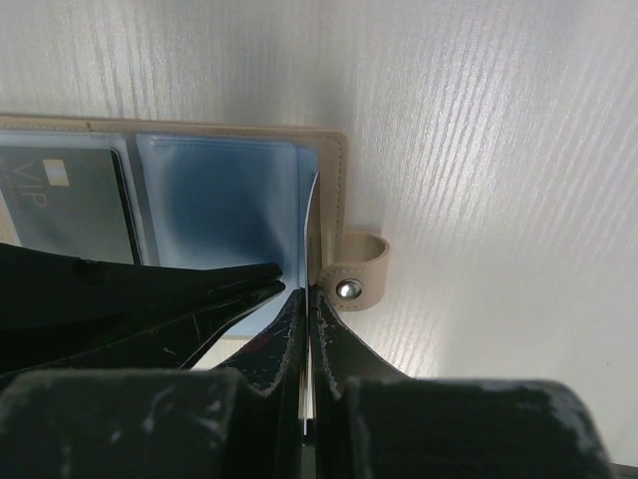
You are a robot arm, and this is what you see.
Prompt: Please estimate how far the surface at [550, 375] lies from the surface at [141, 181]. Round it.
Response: That's roughly 21 cm.

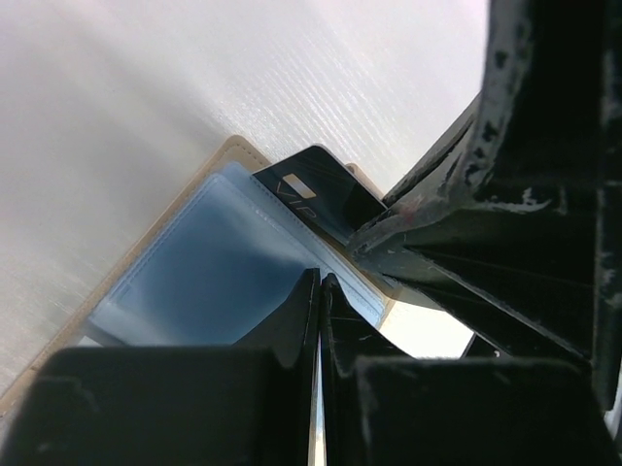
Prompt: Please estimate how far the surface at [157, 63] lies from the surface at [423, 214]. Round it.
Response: That's roughly 11 cm.

